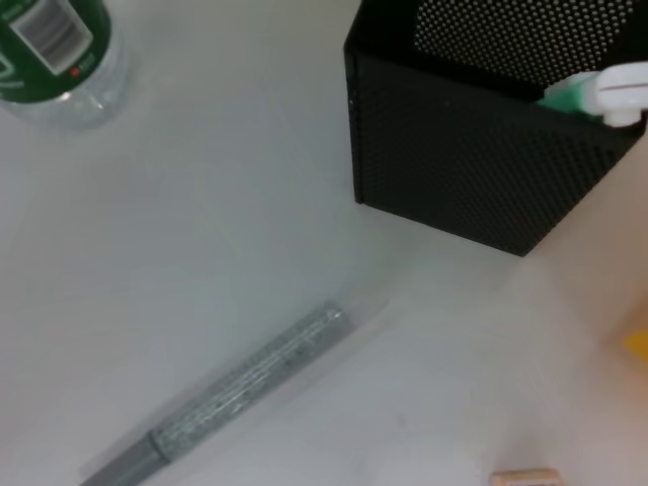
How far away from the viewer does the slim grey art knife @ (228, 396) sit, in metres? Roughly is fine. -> I'd estimate 0.22 metres.
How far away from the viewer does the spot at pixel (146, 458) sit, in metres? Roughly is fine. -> I'd estimate 0.21 metres.
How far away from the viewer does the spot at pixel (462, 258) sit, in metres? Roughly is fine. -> I'd estimate 0.24 metres.
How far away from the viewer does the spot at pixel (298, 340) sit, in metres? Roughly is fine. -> I'd estimate 0.22 metres.
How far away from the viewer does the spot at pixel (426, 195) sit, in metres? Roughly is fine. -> I'd estimate 0.21 metres.
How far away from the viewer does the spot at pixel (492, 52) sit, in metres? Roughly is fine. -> I'd estimate 0.24 metres.
